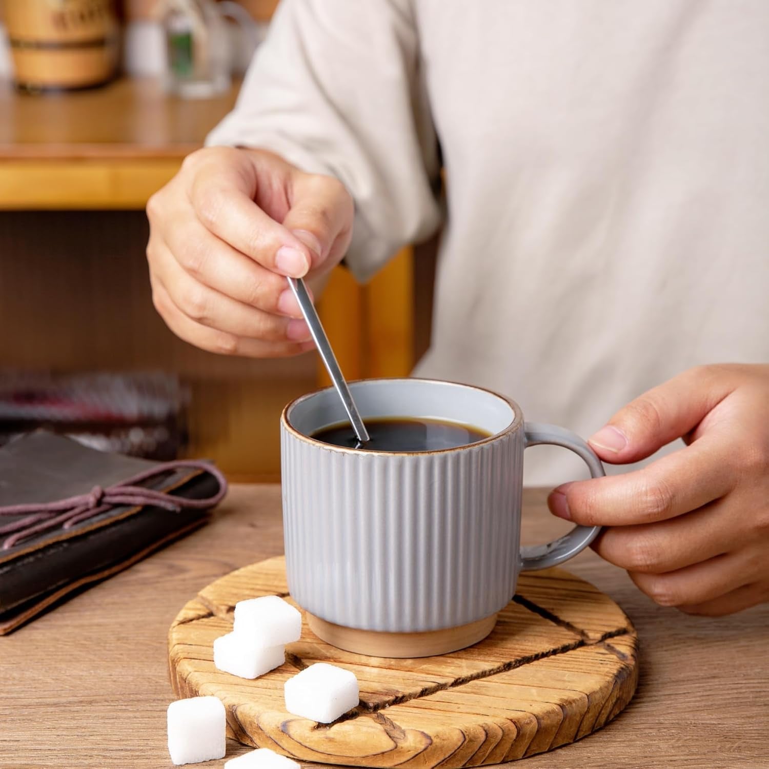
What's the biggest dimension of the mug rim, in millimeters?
The object referred to as the mug rim is roughly 85 millimetres long.
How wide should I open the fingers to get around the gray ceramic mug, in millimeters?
For the gray ceramic mug, the width is 101 millimetres.
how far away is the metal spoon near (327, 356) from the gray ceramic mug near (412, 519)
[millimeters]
The distance of the gray ceramic mug near (412, 519) from the metal spoon near (327, 356) is about 86 millimetres.
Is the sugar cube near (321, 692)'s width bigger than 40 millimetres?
no
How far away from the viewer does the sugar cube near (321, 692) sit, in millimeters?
The z-distance from the camera to the sugar cube near (321, 692) is 505 millimetres.
